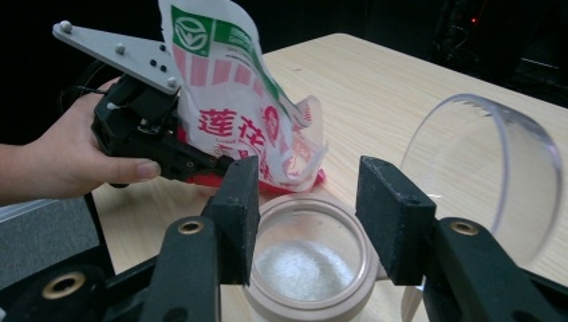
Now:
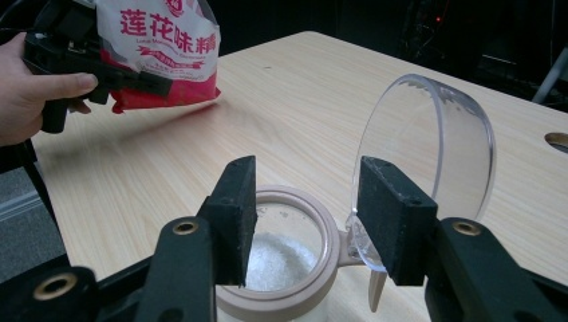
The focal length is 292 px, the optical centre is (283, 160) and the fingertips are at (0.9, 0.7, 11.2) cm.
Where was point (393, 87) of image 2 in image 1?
[445, 104]
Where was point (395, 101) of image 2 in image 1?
[446, 116]
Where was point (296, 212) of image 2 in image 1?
[332, 221]
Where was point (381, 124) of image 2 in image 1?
[427, 138]
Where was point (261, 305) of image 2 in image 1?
[298, 313]
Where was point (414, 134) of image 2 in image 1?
[463, 150]
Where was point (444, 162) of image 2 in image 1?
[510, 188]
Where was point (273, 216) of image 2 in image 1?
[308, 224]
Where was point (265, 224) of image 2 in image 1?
[299, 231]
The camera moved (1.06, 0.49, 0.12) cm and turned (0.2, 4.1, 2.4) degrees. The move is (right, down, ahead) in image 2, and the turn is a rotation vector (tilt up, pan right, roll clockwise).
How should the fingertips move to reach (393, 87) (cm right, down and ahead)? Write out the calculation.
Match in image 1: (445, 104)
Lens distortion: small, but there's too little parallax to triangulate reliably
Depth: about 12.8 cm
Right of the camera = (x - centre x) * depth / focal length = (393 - 283) * 12.8 / 292 = 4.8 cm
Down from the camera = (y - centre y) * depth / focal length = (87 - 160) * 12.8 / 292 = -3.2 cm
From the fingertips = (right, down, depth) - fingertips = (4.8, -3.2, 12.8) - (0.9, 0.7, 11.2) = (3.9, -3.9, 1.6) cm
If I closed now, would that point be between the fingertips? no
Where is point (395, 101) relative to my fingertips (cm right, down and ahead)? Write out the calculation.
Match in image 1: (446, 116)
Lens distortion: small
Without the rotation = (446, 116) rotated by (-0.2, -4.1, -2.4) degrees = (418, 112)
Shift in x = 418 - 395 = 23 px
Pixels from centre = 418 - 283 = 135 px
Depth = (focal length * move right - pixels from centre * move ahead) / shift = (292 * 1.06 - 135 * 0.12) / 23 = (309.52 - 16.2) / 23 = 293.32 / 23 = 12.8 cm
Right of the camera = (x - centre x) * depth / focal length = (395 - 283) * 12.8 / 292 = 4.9 cm
Down from the camera = (y - centre y) * depth / focal length = (101 - 160) * 12.8 / 292 = -2.6 cm
From the fingertips = (right, down, depth) - fingertips = (4.9, -2.6, 12.8) - (0.9, 0.7, 11.2) = (4.0, -3.3, 1.6) cm
If I closed now, would that point be between the fingertips? no
